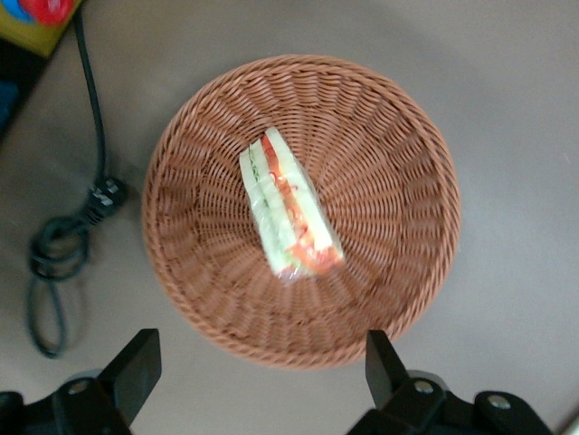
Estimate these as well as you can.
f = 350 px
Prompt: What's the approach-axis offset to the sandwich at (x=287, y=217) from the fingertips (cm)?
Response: Around 11.3 cm to go.

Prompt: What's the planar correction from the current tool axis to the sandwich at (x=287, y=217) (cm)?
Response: Move the gripper 0.9 cm to the right and 3.8 cm up.

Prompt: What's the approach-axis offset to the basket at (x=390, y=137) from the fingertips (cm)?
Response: Around 19.5 cm to go.

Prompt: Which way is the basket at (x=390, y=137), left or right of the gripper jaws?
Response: Going by the photo, right.

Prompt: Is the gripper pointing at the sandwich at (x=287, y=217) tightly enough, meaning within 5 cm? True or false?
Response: true

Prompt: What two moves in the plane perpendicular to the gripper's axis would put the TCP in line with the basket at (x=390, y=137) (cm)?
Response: Aligning the claw with the basket at (x=390, y=137) in the gripper's own frame takes 10.8 cm to the right and 10.4 cm up.

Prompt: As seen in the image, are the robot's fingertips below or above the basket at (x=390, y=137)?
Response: The robot's fingertips appear below the basket at (x=390, y=137) in the image.

